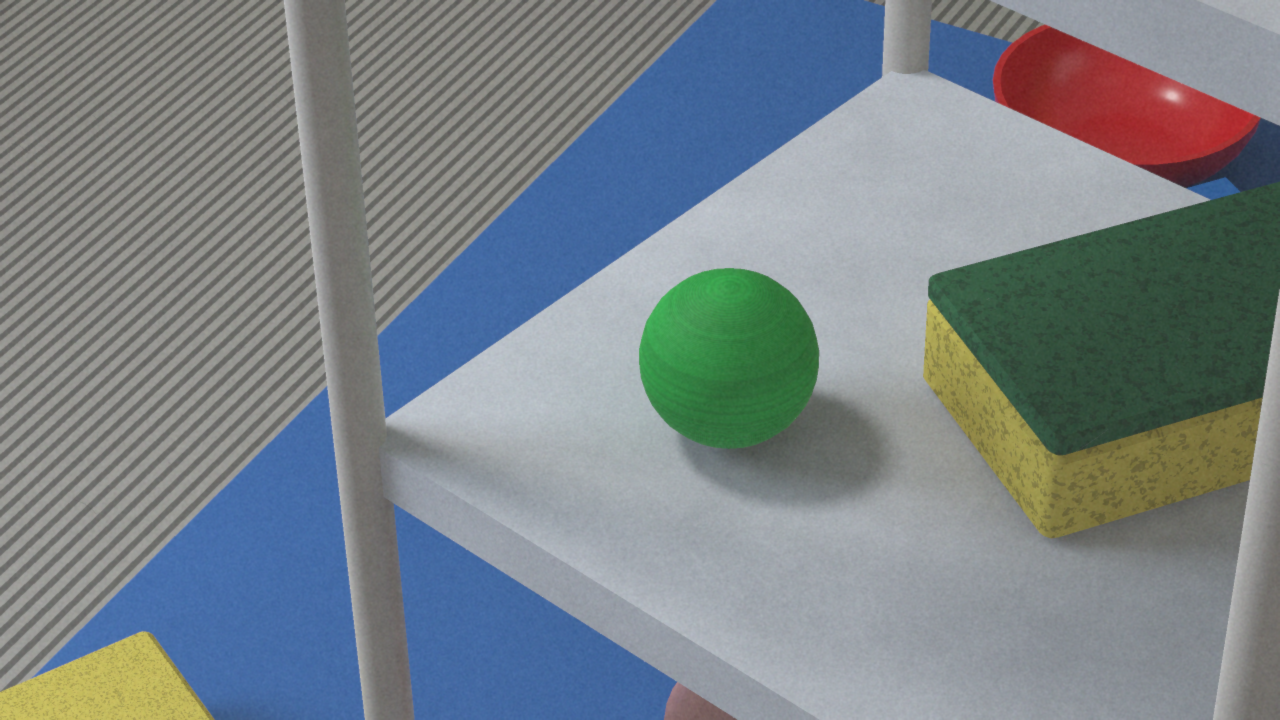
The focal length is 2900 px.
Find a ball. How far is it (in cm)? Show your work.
Location: (729, 358)
Opposite edges: (729, 268), (729, 448)
Apparent span = 448 - 268 = 180 px
Physical span ≈ 4.2 cm
Distance = focal length · physical span / apparent span = 2900 · 4.2 / 180 = 67.7 cm
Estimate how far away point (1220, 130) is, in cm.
116.7
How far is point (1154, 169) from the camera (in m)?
1.113
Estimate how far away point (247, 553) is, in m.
1.001
